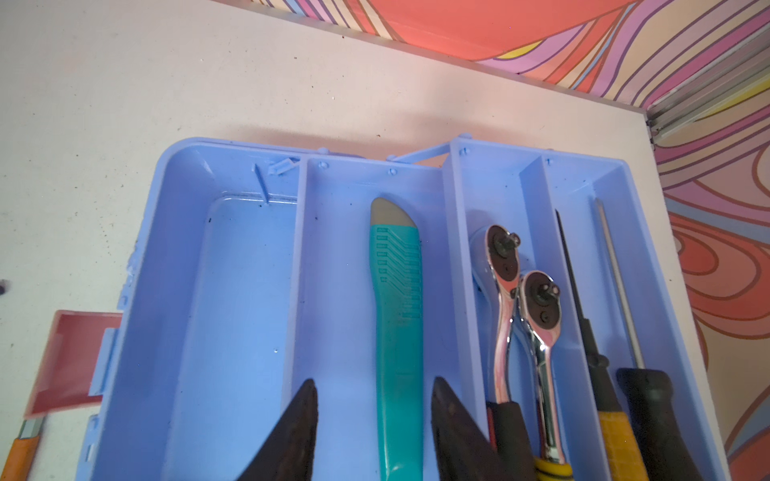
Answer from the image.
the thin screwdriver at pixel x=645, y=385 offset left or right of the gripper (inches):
6 to the right
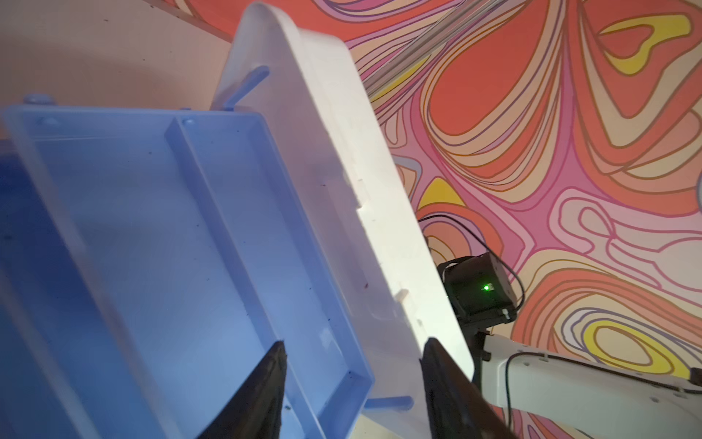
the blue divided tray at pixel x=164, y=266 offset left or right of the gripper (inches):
4 to the left
